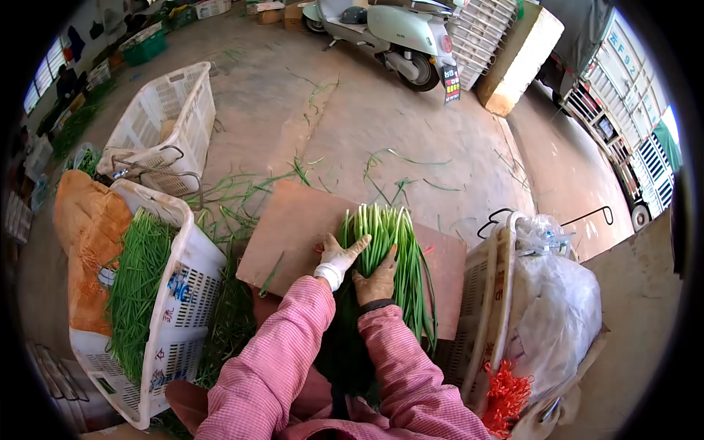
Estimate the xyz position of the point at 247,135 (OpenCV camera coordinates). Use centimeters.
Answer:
(-50.2, -44.4, 100.6)

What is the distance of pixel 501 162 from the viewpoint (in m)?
1.29

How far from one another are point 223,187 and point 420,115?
4.164 ft

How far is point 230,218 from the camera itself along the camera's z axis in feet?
2.73

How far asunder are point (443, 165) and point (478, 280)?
760mm

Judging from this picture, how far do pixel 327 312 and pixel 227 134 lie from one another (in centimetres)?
107.6

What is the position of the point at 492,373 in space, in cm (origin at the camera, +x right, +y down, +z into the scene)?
(33.5, 34.4, 34.0)

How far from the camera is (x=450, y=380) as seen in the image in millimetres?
493

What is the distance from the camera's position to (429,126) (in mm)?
1288

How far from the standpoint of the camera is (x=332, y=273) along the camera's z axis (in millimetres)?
391

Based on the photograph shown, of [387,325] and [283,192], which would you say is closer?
[387,325]

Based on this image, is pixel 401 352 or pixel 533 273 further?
pixel 533 273

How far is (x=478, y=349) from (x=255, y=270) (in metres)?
0.60

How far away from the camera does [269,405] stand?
19.6 cm

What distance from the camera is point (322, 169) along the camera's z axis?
1.01 m

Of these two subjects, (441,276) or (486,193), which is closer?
(441,276)

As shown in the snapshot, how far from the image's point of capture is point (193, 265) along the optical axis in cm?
49.8

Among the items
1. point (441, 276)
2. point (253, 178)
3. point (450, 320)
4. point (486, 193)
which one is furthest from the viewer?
point (486, 193)

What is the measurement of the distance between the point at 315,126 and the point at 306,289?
1007mm

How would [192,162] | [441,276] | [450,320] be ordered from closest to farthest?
[450,320], [441,276], [192,162]

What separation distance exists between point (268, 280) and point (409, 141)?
1.06 m

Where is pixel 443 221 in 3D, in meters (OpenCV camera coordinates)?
(0.468, -0.004, 1.007)

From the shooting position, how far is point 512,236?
0.50 metres
